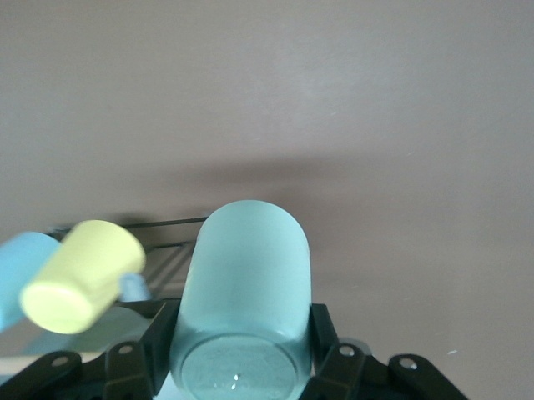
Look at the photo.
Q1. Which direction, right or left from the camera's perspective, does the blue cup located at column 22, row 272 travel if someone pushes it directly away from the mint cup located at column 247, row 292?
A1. Left

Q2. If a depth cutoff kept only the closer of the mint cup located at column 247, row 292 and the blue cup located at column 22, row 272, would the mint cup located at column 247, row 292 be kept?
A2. Yes

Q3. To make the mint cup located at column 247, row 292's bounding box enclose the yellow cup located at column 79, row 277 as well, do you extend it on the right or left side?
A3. Left

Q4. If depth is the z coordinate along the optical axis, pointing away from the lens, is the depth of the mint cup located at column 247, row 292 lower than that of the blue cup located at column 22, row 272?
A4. Yes

